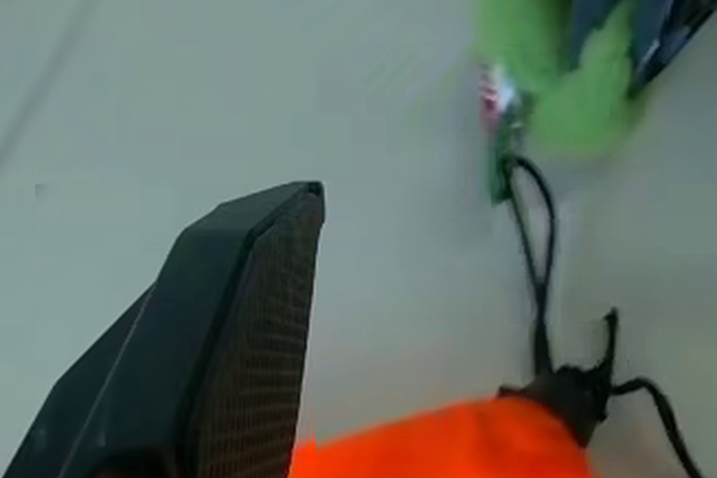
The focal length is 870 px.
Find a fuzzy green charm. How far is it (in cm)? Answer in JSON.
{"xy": [579, 110], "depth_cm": 22.3}
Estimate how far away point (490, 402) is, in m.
0.187
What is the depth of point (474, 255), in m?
0.214
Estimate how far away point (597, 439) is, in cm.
17.9
